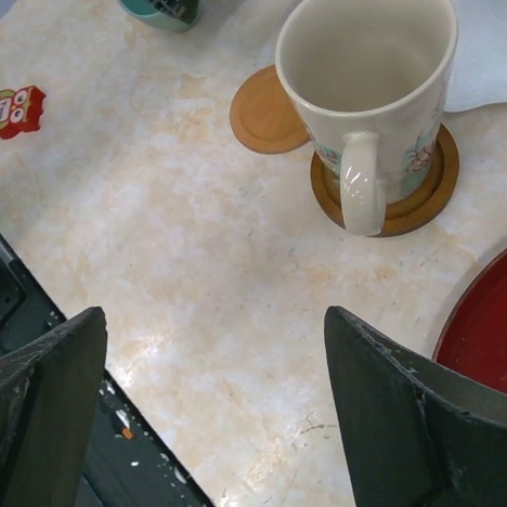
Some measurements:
claw tip to the cream mug at (366, 46) distance (inches):
8.7
